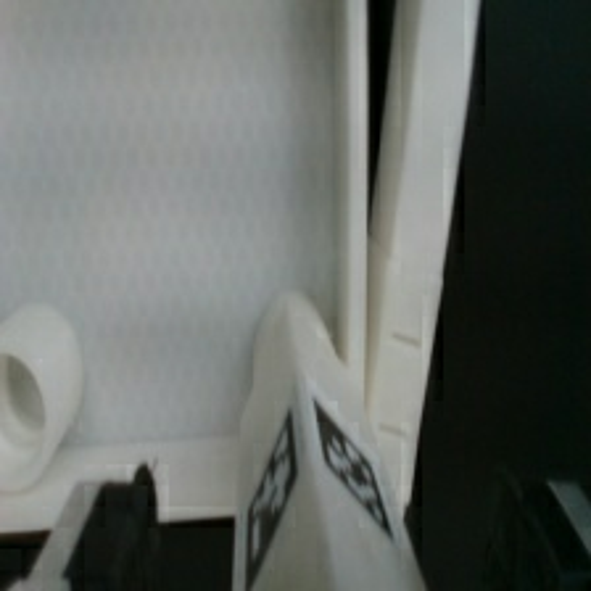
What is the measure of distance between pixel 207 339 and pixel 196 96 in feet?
0.18

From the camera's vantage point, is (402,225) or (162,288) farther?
(162,288)

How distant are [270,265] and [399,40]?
7.1 centimetres

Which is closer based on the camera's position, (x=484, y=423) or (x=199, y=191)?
(x=199, y=191)

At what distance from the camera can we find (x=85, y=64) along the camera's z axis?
160 mm

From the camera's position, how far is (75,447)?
0.582 feet

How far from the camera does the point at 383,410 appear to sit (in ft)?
0.53

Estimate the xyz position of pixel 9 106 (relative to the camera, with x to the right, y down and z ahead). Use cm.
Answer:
(-11.1, -4.0, 15.9)

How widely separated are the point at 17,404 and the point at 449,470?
188 mm

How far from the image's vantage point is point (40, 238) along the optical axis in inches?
6.55

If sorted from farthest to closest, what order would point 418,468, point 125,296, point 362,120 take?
point 418,468, point 125,296, point 362,120

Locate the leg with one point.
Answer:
(323, 449)

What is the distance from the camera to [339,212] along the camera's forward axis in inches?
6.61

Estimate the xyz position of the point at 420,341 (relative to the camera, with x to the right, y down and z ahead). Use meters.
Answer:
(0.046, 0.011, 0.158)

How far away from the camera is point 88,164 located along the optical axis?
0.17m

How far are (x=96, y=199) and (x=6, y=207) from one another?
34 mm

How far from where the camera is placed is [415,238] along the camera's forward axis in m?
0.15

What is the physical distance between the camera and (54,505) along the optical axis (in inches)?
6.13
